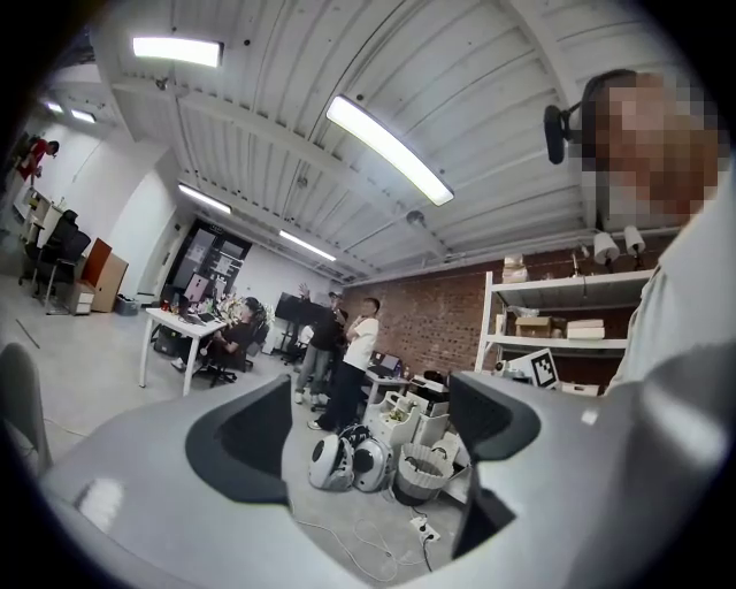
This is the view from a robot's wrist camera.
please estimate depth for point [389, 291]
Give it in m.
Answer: ~3.65 meters.
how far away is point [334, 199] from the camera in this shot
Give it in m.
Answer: ~2.35 meters.
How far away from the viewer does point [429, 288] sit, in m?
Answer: ~2.80 meters.
